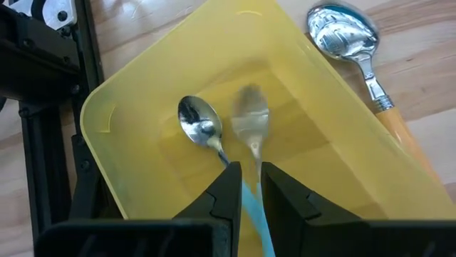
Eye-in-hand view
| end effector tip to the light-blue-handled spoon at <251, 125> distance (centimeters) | 6.3 |
